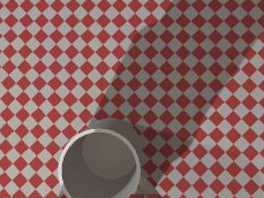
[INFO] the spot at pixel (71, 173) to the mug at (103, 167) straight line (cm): 7
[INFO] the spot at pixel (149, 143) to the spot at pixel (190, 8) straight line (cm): 16
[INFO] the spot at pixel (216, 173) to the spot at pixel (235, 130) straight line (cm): 5
